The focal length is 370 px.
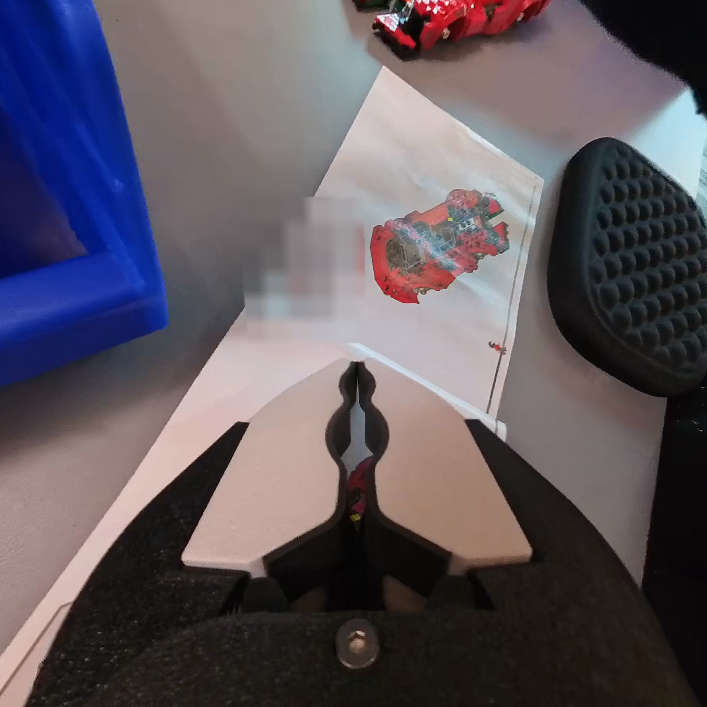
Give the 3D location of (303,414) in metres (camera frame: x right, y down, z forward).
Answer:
(-0.013, 0.017, 0.097)

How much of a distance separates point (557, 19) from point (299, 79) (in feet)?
0.911

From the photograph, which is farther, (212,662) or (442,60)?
(442,60)

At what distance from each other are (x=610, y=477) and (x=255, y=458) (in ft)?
0.674

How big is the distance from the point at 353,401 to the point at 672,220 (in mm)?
289

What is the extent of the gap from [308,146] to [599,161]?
0.656 feet

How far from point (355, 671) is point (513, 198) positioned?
0.265 m

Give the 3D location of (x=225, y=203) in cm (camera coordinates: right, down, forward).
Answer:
(-5.8, -6.6, 17.5)

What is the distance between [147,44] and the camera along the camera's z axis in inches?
7.48

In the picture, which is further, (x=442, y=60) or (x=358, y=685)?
(x=442, y=60)

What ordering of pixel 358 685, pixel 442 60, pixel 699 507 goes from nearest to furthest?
pixel 358 685 < pixel 699 507 < pixel 442 60

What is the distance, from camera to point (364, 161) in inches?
8.36

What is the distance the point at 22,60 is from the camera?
98 millimetres

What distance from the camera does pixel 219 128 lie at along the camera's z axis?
188mm

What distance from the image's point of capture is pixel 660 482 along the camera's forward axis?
8.07 inches

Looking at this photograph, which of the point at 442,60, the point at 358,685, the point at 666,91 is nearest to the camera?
the point at 358,685

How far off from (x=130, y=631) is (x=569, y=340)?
0.780ft

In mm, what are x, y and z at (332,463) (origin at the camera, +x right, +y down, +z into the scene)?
(-5, 25, 81)

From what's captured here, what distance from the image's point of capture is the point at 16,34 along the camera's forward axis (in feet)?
0.301

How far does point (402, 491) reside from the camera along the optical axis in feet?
0.242

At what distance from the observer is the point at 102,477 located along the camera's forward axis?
12.3cm

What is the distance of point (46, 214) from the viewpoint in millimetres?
146

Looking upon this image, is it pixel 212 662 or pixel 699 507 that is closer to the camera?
pixel 212 662
